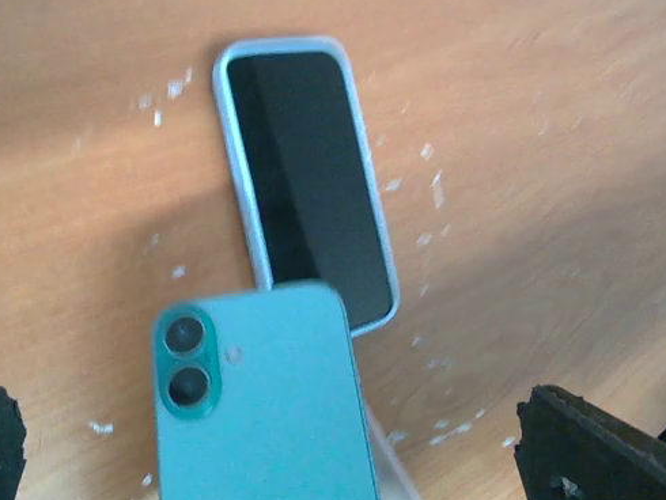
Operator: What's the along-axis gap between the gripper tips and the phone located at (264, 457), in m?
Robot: Approximately 0.053 meters.
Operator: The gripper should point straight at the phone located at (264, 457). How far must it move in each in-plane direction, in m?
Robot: 0.001 meters left and 0.070 meters down should do it.
